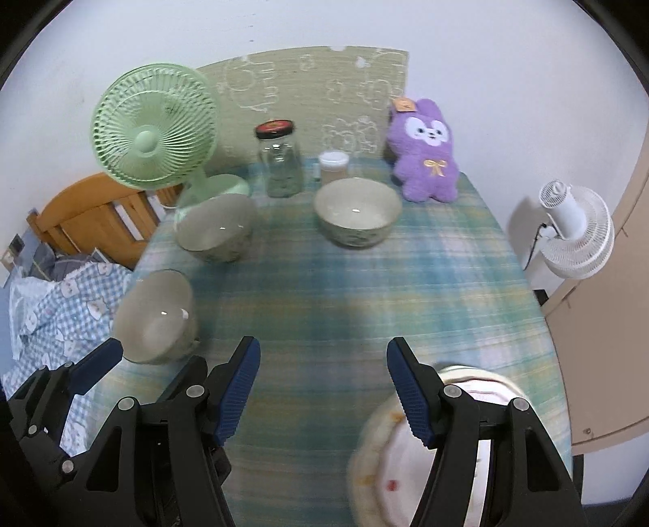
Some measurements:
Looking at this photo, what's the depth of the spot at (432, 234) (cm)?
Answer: 38.5 cm
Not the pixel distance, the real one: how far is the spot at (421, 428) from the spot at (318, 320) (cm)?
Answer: 24.3 cm
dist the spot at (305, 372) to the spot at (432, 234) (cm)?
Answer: 29.3 cm
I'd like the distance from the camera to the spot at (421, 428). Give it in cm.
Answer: 6.7 cm
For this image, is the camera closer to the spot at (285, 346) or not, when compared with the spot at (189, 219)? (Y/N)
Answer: Y
